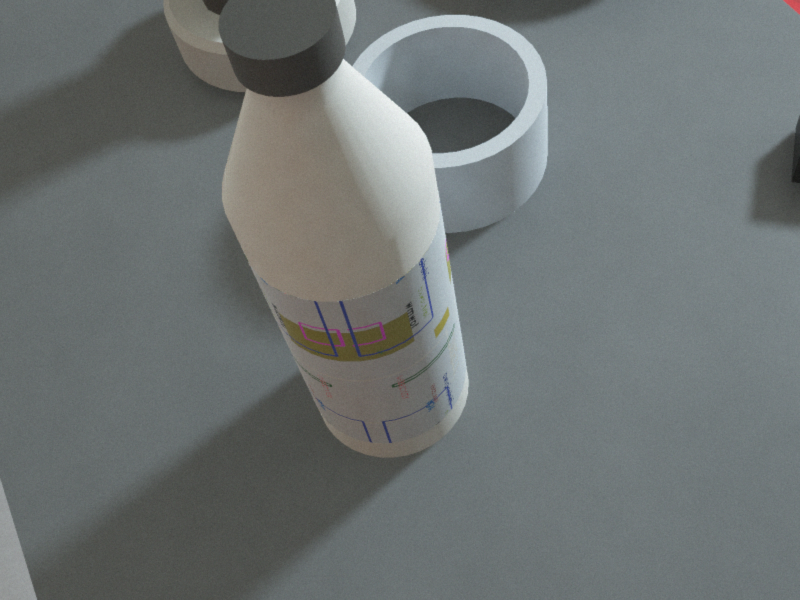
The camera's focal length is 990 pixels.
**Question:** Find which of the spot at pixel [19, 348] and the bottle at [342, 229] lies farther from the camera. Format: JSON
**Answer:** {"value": "spot at pixel [19, 348]"}

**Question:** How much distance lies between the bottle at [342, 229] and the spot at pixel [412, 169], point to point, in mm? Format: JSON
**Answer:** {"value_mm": 28}

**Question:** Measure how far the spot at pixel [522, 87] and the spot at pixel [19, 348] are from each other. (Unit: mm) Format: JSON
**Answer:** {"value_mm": 263}

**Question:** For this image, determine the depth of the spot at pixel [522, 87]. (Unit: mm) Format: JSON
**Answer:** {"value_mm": 461}

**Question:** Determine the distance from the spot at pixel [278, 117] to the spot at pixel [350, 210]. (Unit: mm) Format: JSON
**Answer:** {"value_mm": 33}

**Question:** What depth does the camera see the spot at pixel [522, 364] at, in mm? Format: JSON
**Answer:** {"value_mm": 419}

